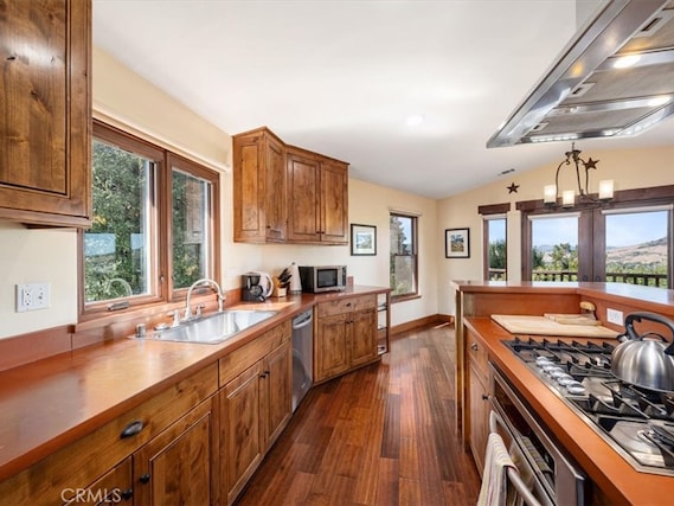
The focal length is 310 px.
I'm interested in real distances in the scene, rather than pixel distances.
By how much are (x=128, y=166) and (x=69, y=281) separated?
0.83m

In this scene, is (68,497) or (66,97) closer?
(68,497)

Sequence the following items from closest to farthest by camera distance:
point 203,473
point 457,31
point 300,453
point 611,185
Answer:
point 203,473 < point 457,31 < point 300,453 < point 611,185

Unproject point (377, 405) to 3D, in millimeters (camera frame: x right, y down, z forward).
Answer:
(354, 1356, 2753)

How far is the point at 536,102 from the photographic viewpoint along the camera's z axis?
47.9 inches

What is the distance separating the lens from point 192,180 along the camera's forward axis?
247 cm

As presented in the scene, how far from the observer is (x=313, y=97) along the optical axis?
226 cm

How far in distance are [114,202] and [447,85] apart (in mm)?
2276

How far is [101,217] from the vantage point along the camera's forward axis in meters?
1.69

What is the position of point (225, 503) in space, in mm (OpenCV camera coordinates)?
(-540, 1208, 1486)

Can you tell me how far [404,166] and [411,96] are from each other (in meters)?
1.78

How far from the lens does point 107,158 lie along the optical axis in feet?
5.71

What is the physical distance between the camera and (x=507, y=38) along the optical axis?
171cm

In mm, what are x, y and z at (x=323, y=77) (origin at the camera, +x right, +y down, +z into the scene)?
(-87, -1129, 1993)

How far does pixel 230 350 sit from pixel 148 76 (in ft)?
5.44

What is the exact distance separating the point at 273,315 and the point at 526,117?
1.88 m

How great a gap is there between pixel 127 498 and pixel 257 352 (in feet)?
3.11

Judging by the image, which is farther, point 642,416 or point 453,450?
point 453,450

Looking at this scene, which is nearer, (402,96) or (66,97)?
(66,97)

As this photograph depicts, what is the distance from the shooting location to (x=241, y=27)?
1514 mm

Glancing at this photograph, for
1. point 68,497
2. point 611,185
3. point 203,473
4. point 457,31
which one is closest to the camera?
point 68,497

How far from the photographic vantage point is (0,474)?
613mm

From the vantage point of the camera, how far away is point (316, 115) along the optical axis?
8.35 feet
